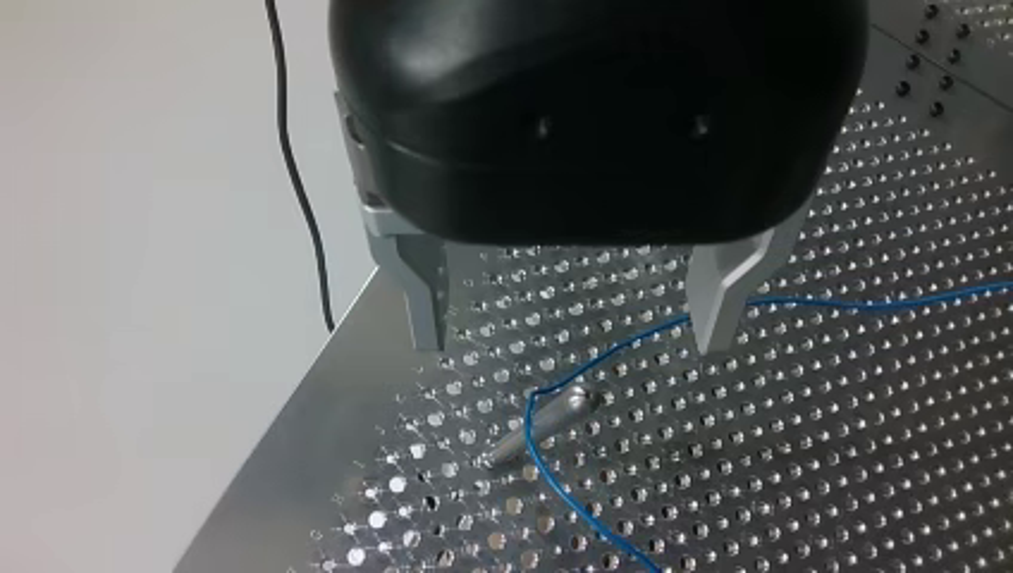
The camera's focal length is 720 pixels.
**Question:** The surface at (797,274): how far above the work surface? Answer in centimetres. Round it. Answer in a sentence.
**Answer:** It's 0 cm up.

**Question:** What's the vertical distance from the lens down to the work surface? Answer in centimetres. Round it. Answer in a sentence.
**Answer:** The camera is at 40 cm.

